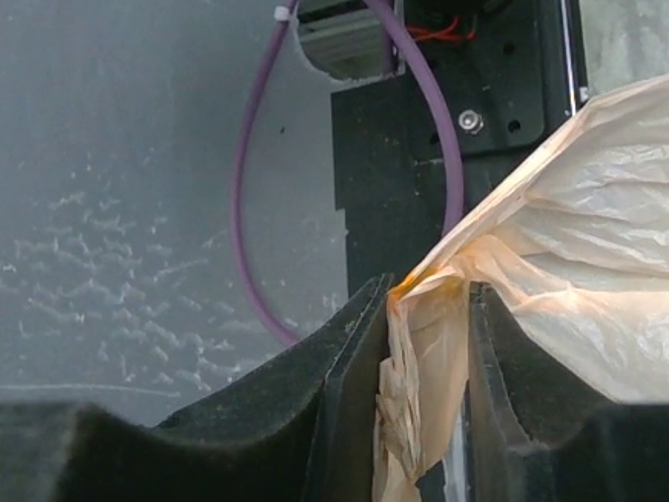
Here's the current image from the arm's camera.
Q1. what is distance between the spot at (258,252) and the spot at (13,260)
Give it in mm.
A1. 191 mm.

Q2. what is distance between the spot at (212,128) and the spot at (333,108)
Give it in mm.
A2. 82 mm.

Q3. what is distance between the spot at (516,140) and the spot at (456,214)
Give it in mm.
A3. 45 mm.

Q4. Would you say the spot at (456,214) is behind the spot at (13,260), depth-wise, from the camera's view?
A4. No.

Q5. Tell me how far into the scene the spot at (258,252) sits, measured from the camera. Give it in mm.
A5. 374 mm.

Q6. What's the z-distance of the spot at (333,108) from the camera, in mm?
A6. 363 mm.

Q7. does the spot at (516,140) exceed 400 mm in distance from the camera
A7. No.

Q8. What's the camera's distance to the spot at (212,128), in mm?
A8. 405 mm.

